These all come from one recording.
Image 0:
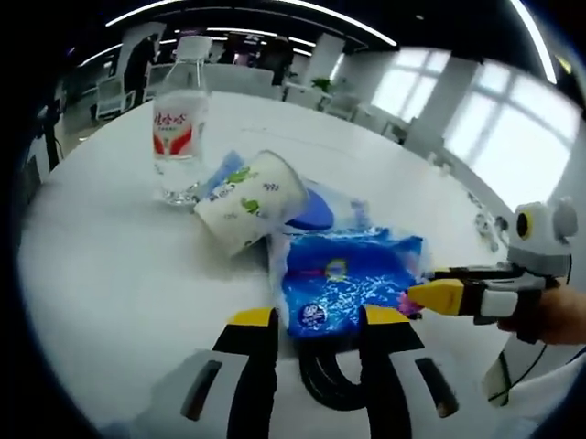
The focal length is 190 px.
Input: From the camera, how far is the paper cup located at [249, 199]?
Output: ~137 millimeters
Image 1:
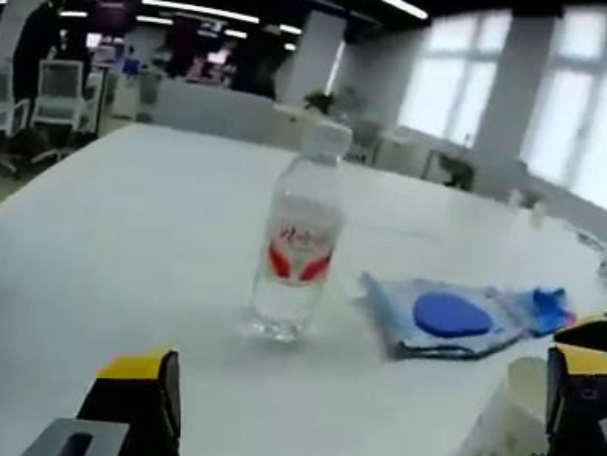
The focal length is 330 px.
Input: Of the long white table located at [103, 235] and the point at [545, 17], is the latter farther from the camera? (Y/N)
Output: Y
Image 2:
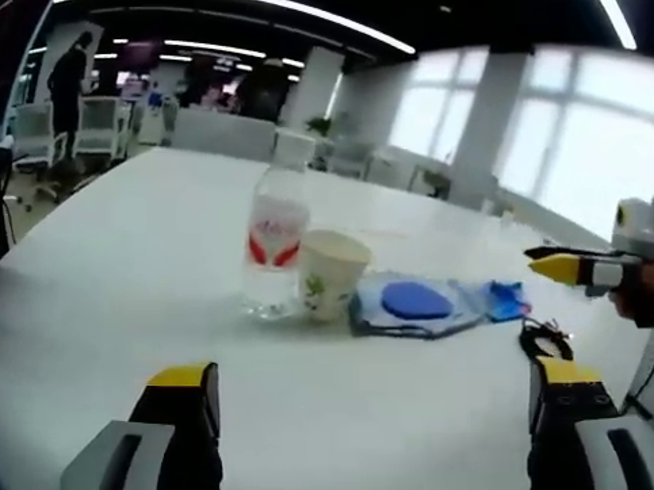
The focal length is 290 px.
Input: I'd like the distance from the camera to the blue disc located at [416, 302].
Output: ~360 millimeters
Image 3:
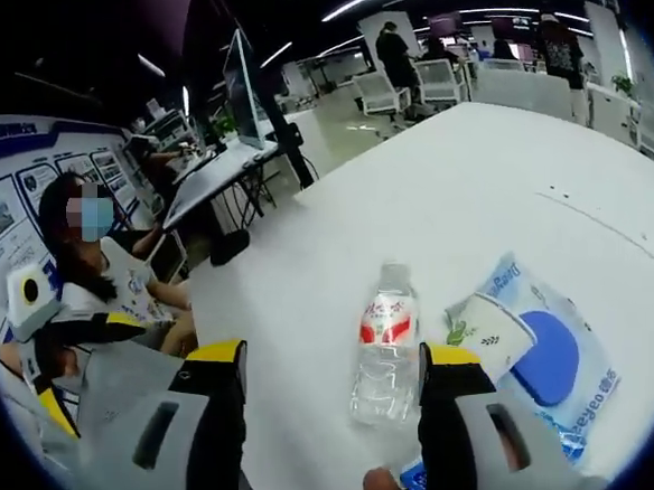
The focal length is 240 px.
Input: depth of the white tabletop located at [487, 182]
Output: ~347 millimeters
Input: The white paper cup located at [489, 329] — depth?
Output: ~127 millimeters
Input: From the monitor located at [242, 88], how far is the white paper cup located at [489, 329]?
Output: ~497 millimeters
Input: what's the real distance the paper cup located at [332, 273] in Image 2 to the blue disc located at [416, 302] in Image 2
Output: ~150 millimeters
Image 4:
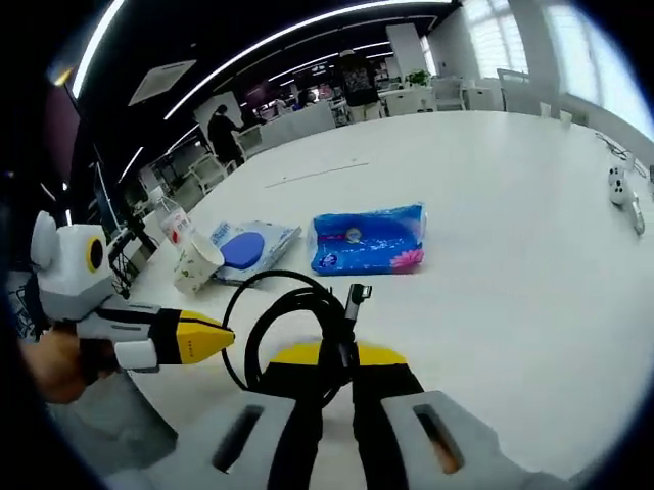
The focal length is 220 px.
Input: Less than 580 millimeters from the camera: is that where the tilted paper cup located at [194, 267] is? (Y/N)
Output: Y
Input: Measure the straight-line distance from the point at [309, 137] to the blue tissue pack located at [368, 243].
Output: ~949 millimeters
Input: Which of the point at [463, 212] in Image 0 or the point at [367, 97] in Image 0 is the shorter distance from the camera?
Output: the point at [463, 212] in Image 0
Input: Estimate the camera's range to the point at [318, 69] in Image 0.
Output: ~4088 millimeters
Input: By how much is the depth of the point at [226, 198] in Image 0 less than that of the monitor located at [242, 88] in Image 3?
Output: 216 millimeters
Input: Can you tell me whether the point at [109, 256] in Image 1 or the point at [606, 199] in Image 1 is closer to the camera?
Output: the point at [109, 256] in Image 1
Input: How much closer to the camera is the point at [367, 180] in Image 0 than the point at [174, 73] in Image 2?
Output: 3672 millimeters
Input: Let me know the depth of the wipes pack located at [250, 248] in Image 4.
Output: ~323 millimeters
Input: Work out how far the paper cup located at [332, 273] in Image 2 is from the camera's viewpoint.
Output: ~272 millimeters
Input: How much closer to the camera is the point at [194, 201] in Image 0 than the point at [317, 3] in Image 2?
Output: 2856 millimeters
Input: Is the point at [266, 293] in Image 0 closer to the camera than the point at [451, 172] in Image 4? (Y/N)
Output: Y
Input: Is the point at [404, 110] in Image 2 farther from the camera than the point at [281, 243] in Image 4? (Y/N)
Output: Y
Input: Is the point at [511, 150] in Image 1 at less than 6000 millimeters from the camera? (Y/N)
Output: Y
